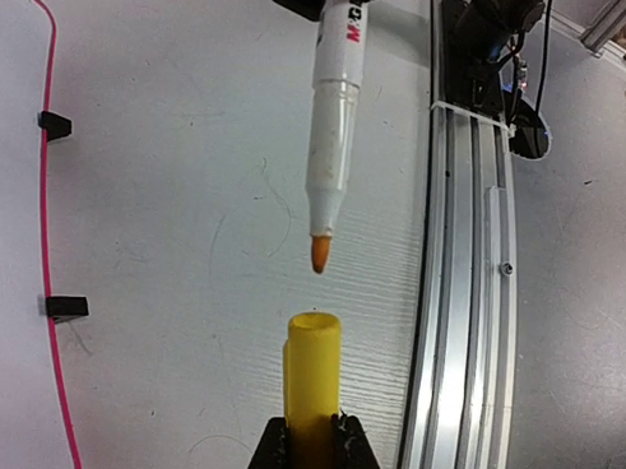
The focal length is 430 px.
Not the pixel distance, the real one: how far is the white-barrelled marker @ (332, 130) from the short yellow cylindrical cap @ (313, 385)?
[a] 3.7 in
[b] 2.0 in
[b] 2.0 in
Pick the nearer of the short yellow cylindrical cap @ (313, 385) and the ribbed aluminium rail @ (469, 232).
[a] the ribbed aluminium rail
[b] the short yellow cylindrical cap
[b] the short yellow cylindrical cap
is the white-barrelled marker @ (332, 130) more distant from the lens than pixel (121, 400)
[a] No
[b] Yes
[a] No
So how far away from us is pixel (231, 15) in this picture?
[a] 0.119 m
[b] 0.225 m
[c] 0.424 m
[c] 0.424 m
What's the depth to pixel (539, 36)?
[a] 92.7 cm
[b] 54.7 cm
[b] 54.7 cm
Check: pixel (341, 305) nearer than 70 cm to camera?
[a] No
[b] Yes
[b] Yes
